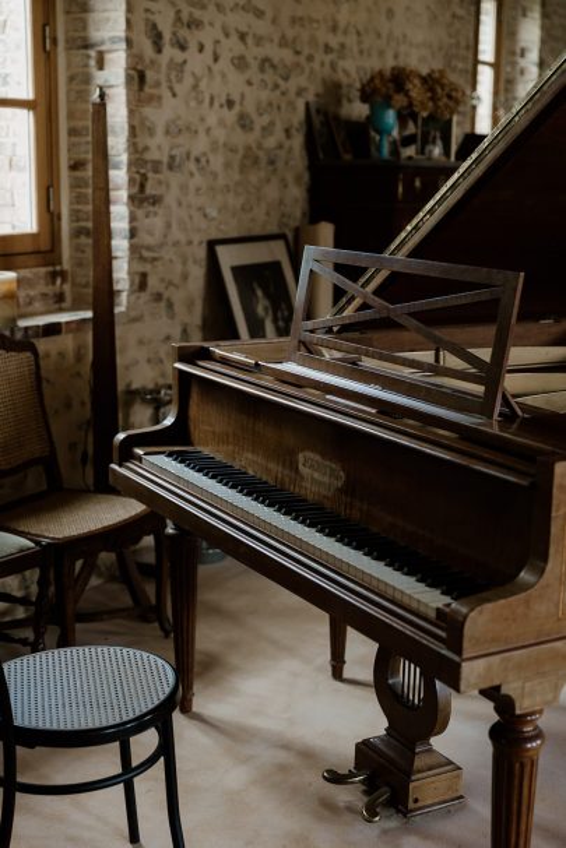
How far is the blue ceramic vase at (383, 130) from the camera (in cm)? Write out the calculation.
Opposite edges: (383, 102), (383, 159)
Actual size ≈ 28.9 cm
Apparent size = 159 - 102 = 57 px
Focal length ≈ 1170 px
Depth = focal length * actual size / apparent size = 1170 * 28.9 / 57 = 593.2 cm
